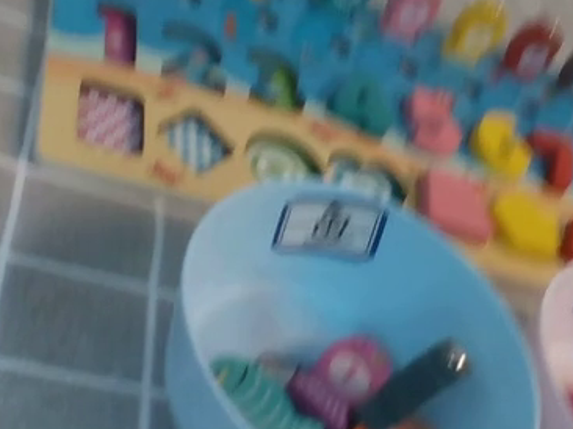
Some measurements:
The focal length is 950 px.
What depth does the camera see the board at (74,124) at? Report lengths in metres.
0.336 m
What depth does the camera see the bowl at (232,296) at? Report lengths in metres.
0.317 m
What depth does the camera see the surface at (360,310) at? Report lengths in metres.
0.335 m
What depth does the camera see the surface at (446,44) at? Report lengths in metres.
0.497 m
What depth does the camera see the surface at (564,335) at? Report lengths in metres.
0.371 m
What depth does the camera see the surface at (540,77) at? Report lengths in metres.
0.524 m
